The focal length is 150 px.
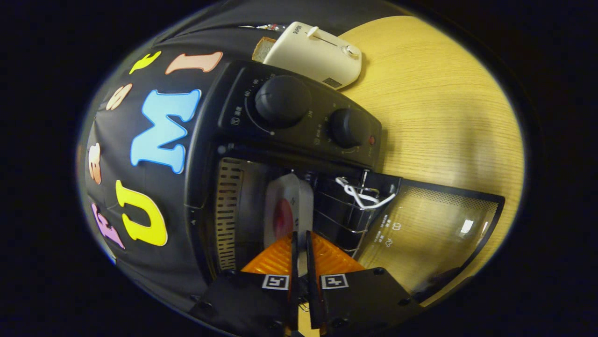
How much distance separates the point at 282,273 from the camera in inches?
2.99

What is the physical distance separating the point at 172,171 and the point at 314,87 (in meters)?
0.581

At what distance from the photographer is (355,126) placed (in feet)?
0.357

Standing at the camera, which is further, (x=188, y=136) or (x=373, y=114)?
(x=188, y=136)

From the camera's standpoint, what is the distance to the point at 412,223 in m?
0.118

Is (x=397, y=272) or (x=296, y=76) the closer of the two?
(x=296, y=76)

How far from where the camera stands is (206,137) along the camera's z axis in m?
0.073

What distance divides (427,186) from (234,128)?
16.7 centimetres

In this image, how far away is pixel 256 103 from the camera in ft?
0.253

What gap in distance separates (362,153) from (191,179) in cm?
13.8

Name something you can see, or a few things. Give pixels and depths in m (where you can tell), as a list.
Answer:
- white pop-up toaster (317, 54)
- wire rack (341, 211)
- white plate (299, 196)
- black toaster oven (299, 117): 0.086 m
- wooden table (443, 108)
- white cord (377, 204)

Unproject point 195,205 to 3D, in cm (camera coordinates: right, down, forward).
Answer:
(-6.6, 2.2, 7.6)

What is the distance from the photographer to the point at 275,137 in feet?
0.299

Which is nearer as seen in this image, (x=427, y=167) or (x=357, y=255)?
(x=427, y=167)

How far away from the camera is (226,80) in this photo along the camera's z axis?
0.069 meters

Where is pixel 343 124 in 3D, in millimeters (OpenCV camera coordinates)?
(31, -43, 106)

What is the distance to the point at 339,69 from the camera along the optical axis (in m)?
0.171
